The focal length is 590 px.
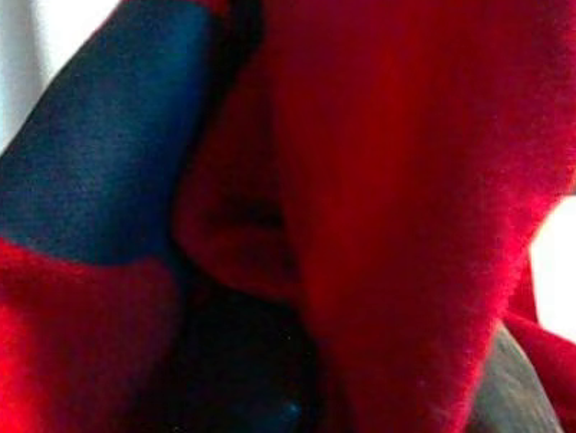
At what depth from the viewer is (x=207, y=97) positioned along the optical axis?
6.1 centimetres

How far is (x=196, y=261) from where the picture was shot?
0.065 m

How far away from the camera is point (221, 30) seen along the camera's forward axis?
0.059 meters

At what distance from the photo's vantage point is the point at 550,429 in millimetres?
64

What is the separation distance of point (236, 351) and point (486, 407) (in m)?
0.027

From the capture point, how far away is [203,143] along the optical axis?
2.49 inches

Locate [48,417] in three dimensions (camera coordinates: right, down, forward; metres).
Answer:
(-0.023, 0.019, 0.058)

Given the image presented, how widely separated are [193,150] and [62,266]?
1.8cm

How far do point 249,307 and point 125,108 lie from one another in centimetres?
2.5

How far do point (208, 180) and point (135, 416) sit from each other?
26mm

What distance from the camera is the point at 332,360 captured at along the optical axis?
0.196ft

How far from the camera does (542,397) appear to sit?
0.220ft

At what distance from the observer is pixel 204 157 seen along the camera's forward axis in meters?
0.063

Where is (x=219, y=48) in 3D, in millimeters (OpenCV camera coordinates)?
(-7, -17, 60)

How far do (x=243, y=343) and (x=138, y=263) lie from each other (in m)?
0.014

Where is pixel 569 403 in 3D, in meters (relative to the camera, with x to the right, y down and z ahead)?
(0.040, 0.027, 0.086)

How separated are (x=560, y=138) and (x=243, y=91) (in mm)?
32

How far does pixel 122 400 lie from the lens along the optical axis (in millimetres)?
62
